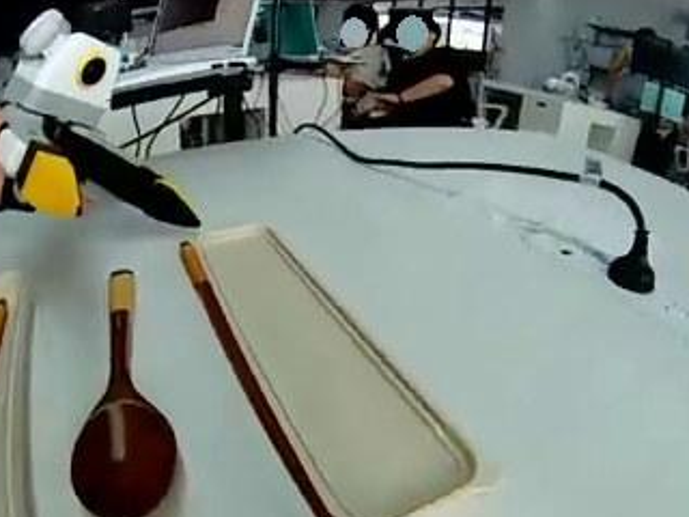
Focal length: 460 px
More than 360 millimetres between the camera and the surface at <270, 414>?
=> No.
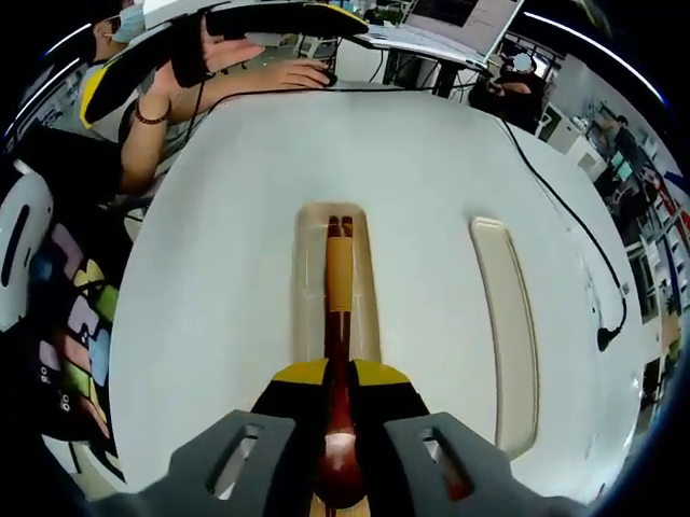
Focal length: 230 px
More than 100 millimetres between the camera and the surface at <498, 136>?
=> Yes.
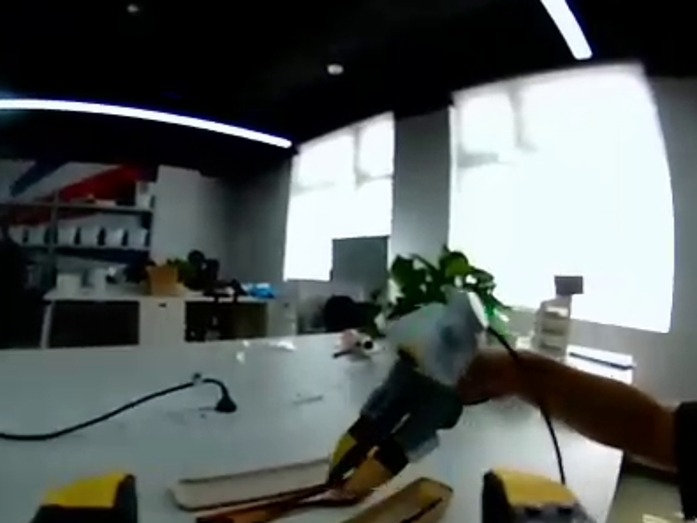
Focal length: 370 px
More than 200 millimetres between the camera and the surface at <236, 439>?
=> Yes.
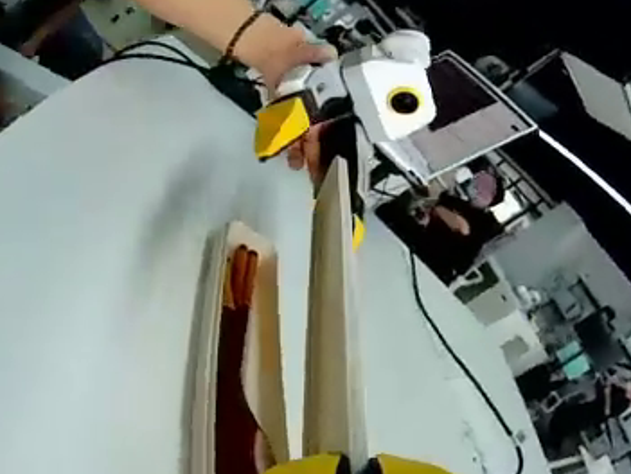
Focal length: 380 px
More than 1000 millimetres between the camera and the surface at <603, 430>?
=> Yes.
